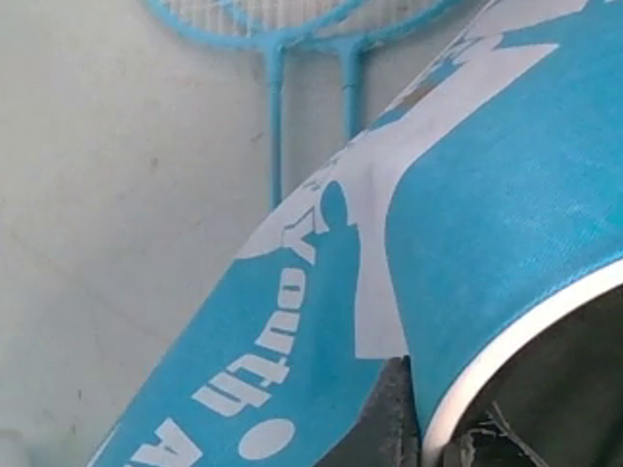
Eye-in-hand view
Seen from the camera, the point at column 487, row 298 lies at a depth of 11.8cm.
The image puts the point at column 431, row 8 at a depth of 44.2cm.
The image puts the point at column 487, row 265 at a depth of 12.4cm.
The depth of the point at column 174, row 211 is 47.5cm.
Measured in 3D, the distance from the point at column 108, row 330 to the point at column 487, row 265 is 37.6cm.
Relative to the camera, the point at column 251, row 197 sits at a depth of 46.0cm.
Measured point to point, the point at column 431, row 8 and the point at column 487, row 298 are 35.1cm apart.
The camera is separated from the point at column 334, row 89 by 45.7cm.
